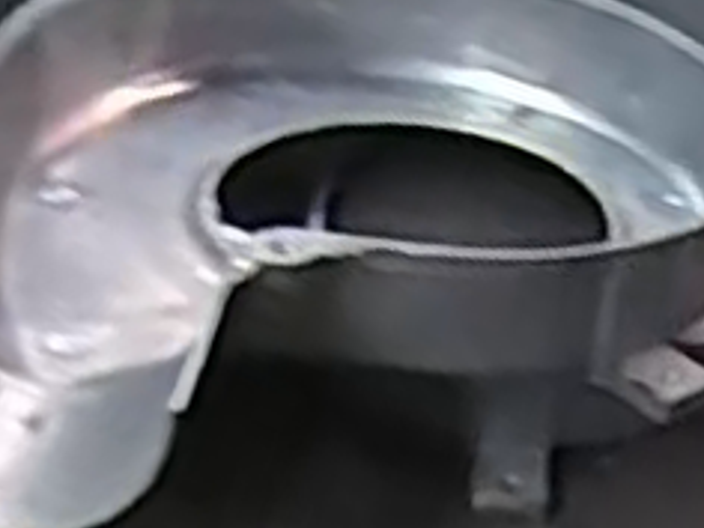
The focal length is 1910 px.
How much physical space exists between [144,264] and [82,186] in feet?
0.108

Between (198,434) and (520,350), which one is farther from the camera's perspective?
(198,434)

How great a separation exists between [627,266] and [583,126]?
4.15 inches

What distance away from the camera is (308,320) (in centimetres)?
33.3

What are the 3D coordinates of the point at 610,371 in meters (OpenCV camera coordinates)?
(0.047, 0.019, 0.343)

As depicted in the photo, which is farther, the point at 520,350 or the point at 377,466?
the point at 377,466

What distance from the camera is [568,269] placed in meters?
0.329

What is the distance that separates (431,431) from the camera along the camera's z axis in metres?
0.379

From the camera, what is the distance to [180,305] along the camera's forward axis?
0.354 metres

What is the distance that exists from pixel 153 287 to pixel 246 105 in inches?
3.31

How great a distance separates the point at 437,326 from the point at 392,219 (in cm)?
10.1

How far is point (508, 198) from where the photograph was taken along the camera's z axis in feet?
1.389

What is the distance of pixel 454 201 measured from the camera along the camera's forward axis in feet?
1.403

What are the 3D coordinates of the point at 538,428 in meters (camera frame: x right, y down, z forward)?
(0.037, 0.032, 0.375)

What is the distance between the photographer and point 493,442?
374 mm

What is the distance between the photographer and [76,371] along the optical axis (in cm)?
33.3

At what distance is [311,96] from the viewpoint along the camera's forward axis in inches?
17.37

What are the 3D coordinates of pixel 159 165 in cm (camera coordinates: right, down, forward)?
(-4.0, -2.0, 40.5)

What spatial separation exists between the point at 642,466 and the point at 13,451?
12.8 cm

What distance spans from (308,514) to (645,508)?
6.6 centimetres
